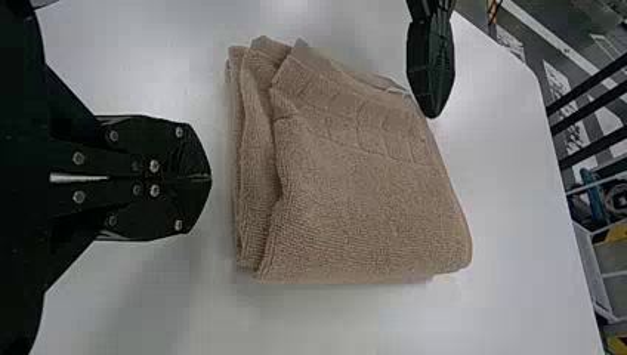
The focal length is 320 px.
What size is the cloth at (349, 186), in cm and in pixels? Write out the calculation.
True span ≈ 17.4 cm
Edges: (343, 66), (355, 281)
Span in the image = sqrt((355 - 343)^2 + (281 - 66)^2) = 215 px
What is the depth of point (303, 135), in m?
0.239
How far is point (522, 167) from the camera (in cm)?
45.1
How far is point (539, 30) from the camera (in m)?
4.600
